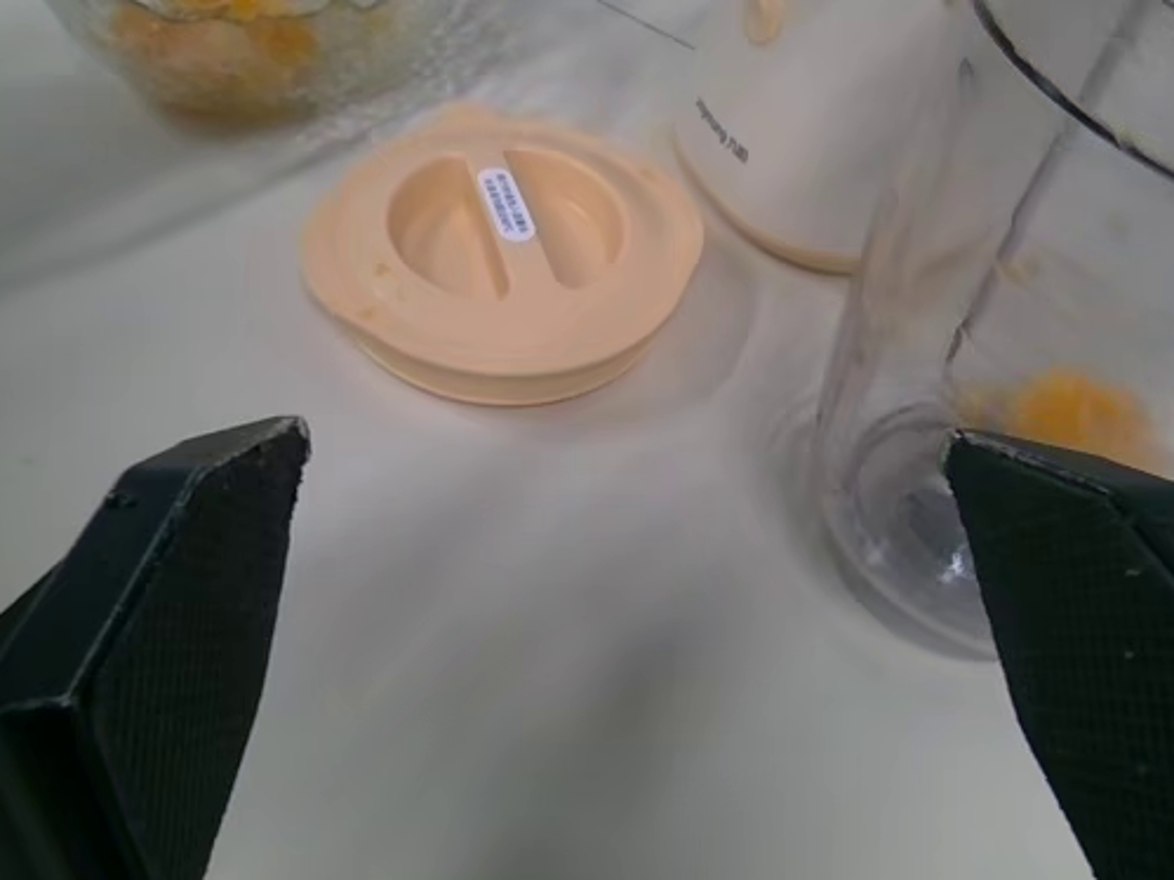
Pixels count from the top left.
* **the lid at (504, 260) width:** 122 millimeters
